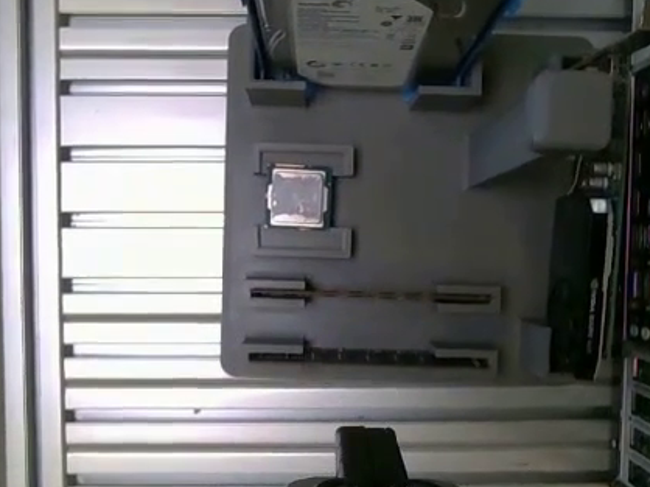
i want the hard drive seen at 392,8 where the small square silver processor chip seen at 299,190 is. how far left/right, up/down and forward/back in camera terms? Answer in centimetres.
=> left by 4.2cm, down by 6.0cm, forward by 10.0cm
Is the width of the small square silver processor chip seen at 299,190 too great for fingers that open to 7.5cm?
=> no
